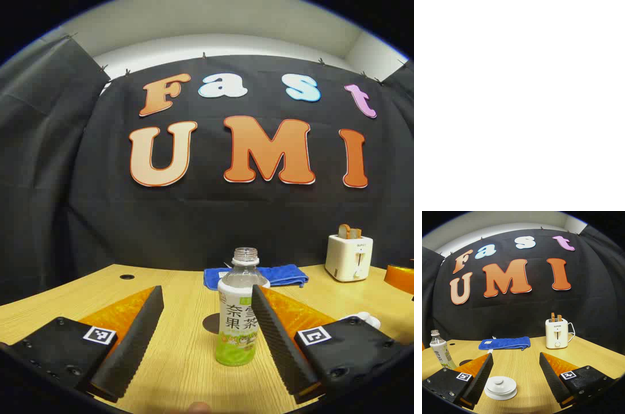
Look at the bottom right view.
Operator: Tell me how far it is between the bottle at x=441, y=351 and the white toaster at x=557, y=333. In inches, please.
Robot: 19.5 in
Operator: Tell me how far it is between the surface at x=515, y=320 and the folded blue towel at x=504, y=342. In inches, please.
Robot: 8.5 in
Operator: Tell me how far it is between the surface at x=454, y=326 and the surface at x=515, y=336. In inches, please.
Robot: 24.4 in
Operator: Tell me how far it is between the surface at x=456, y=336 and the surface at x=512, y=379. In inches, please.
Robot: 31.7 in
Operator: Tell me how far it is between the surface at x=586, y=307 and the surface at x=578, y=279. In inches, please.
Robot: 10.4 in
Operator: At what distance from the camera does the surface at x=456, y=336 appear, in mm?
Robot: 702 mm
